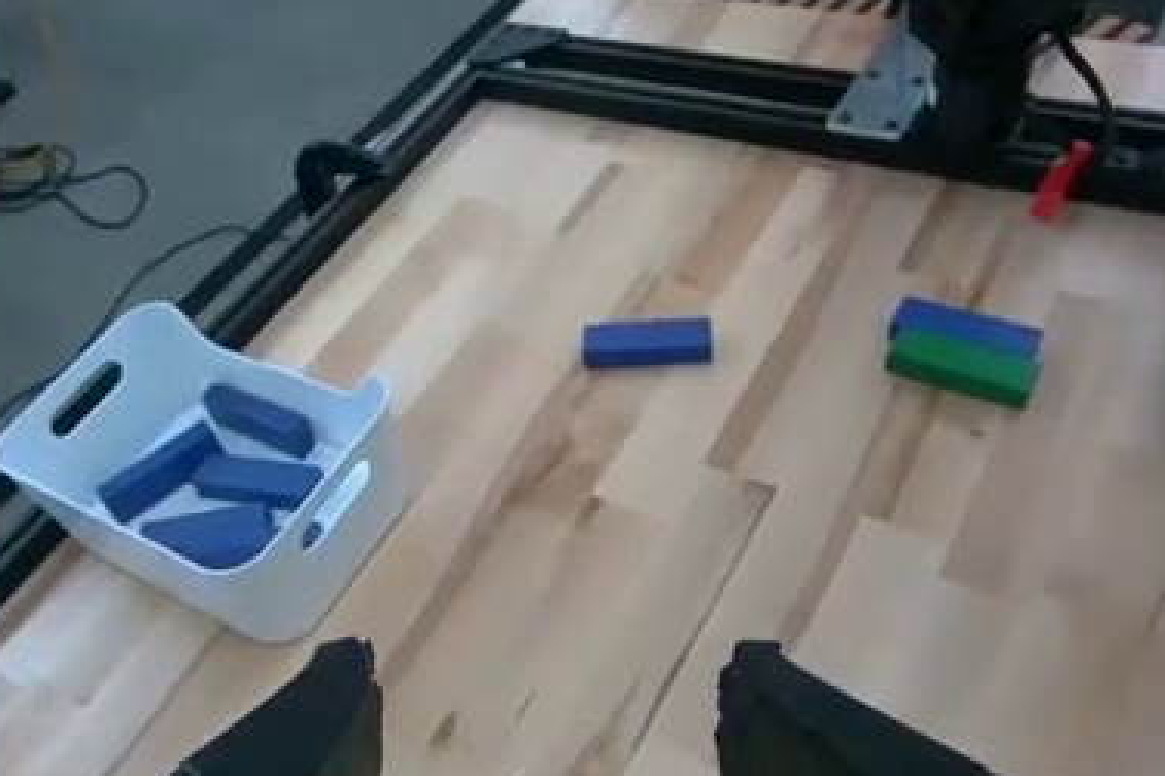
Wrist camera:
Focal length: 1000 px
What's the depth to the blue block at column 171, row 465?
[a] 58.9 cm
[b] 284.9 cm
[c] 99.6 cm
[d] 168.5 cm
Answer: a
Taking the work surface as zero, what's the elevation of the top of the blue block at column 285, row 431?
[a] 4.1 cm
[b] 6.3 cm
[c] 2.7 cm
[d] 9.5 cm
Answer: c
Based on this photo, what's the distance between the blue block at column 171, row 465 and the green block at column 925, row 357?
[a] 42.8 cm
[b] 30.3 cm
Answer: a
